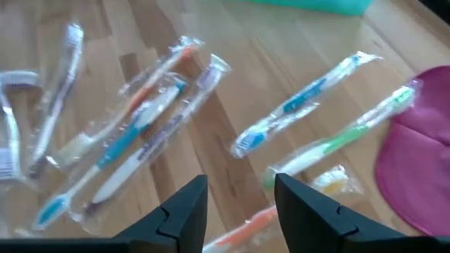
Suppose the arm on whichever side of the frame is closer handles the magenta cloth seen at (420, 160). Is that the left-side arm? No.
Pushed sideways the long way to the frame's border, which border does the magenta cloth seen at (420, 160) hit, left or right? Left.
